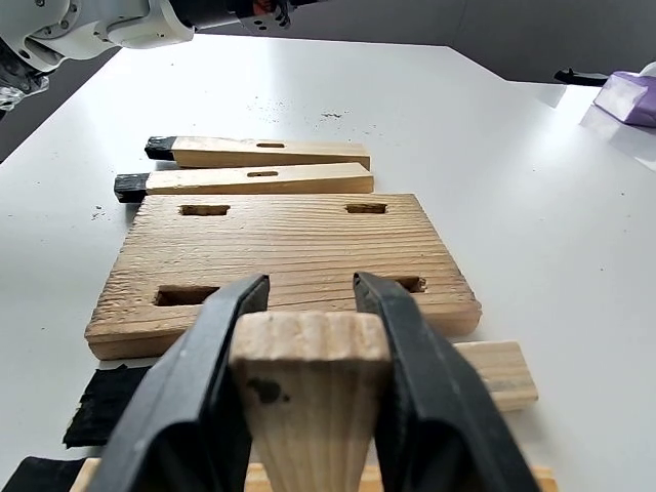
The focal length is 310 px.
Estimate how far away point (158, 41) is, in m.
0.248
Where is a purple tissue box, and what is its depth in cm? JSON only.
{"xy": [627, 96], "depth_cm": 52.4}
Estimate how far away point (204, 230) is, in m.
0.198
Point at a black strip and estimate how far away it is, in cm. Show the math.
Pixel: (158, 149)
Edges: (145, 148), (171, 148)
Size in the image = 171 - 145 = 26 px
Actual size ≈ 2.5 cm
Distance = focal length × actual size / size in the image = 310 × 2.5 / 26 = 29.8 cm
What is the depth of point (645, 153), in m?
0.384
